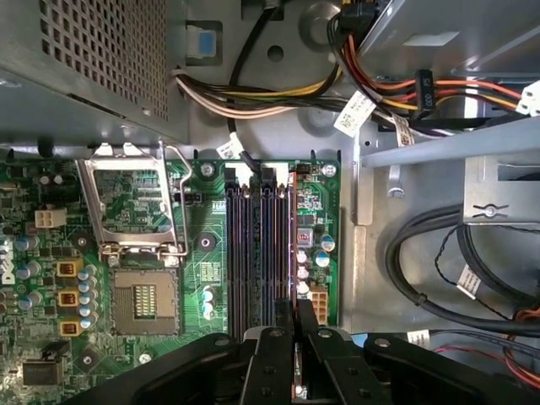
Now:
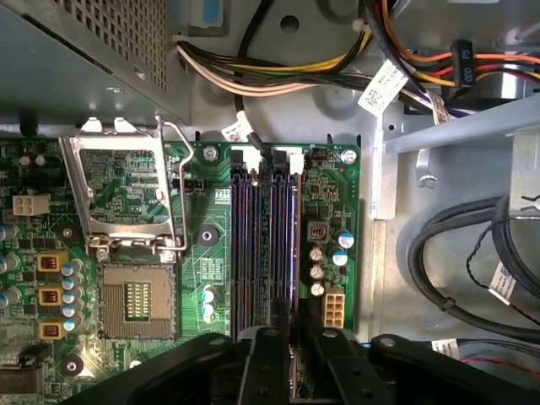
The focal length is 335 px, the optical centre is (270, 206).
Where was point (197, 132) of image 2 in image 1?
[195, 150]
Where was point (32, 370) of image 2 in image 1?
[53, 364]
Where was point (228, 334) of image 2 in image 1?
[225, 330]
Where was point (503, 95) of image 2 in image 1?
[465, 115]
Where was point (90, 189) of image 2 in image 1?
[102, 204]
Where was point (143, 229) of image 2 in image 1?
[149, 237]
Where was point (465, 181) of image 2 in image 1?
[435, 189]
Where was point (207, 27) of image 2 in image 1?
[202, 57]
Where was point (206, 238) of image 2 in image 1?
[205, 244]
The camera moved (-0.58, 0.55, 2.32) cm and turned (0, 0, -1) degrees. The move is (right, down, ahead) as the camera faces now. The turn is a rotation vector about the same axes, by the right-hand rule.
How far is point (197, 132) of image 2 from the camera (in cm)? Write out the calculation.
Match in image 1: (195, 150)
Lens distortion: small
Without the rotation = (195, 150) rotated by (0, 0, 1) degrees = (196, 149)
Parallax in y = 149 - 132 = 17 px
Pixels from centre = 149 - 206 = -57 px
Depth = (focal length * move down - pixels from centre * move ahead) / parallax = (335 * 0.55 - (-57) * 2.32) / 17 = (184.25 - (-132.24)) / 17 = 316.49 / 17 = 18.6 cm
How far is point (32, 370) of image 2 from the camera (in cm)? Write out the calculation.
Match in image 1: (53, 364)
Lens distortion: small
Without the rotation = (53, 364) rotated by (0, 0, 1) degrees = (50, 360)
Parallax in x = 50 - 32 = 18 px
Pixels from centre = 50 - 270 = -220 px
Depth = (focal length * move right - pixels from centre * move ahead) / parallax = (335 * (-0.58) - (-220) * 2.32) / 18 = (-194.3 - (-510.4)) / 18 = 316.1 / 18 = 17.6 cm
